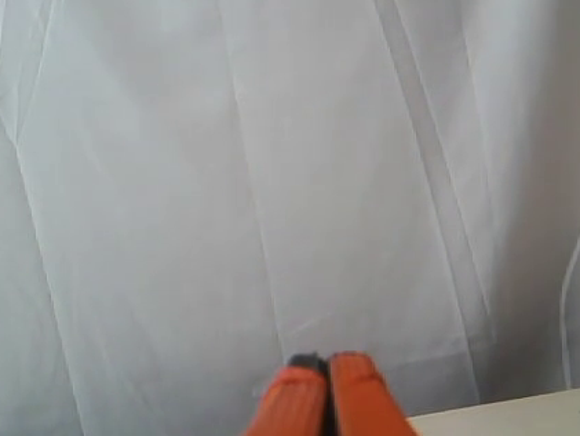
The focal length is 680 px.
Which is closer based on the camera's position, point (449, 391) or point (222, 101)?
point (222, 101)

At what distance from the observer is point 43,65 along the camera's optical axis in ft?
2.448

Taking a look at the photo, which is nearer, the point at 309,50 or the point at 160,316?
the point at 309,50

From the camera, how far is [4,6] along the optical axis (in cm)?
73.8

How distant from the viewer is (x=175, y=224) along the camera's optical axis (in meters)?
0.770

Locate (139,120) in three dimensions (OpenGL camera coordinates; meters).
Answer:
(-0.163, 0.106, -0.753)

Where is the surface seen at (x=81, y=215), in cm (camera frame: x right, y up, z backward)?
(-22.9, 0.2, -77.0)

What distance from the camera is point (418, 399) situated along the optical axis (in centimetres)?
80.0

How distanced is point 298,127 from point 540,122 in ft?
0.893

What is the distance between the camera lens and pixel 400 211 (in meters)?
0.766

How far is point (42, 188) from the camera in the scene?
2.514ft

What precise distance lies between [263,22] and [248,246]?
245mm

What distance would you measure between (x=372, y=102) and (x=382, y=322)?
0.829ft

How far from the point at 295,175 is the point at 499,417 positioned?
33.2 cm

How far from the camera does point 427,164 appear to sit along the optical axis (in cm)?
75.8

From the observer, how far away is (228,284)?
78.0cm

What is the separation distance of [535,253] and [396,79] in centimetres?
25.8

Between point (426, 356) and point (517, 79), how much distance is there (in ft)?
1.095

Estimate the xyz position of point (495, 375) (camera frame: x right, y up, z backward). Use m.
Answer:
(0.245, -0.188, -0.797)

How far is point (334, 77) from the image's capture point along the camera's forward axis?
2.439 ft

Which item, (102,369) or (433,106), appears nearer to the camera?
(433,106)
